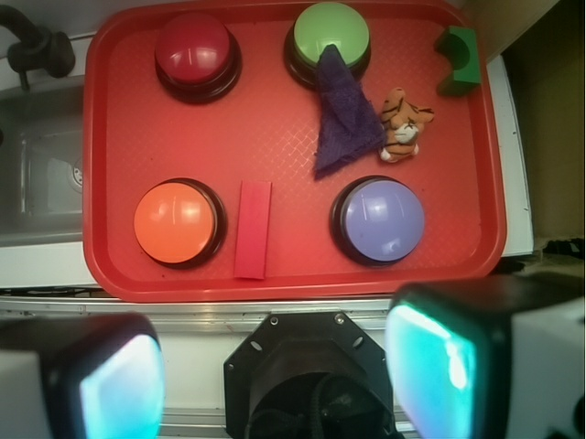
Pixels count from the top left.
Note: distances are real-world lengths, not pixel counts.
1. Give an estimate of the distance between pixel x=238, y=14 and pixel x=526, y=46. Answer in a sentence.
The vector from pixel x=238, y=14 to pixel x=526, y=46 has a length of 33.1 cm.
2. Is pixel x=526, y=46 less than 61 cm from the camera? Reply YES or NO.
YES
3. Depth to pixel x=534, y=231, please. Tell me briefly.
The z-distance from the camera to pixel x=534, y=231 is 32.4 cm.
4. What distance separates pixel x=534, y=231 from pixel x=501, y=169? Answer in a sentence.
Pixel x=501, y=169 lies at a distance from pixel x=534, y=231 of about 8.8 cm.
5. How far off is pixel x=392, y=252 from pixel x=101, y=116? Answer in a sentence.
A straight line from pixel x=101, y=116 to pixel x=392, y=252 would be 34.1 cm long.
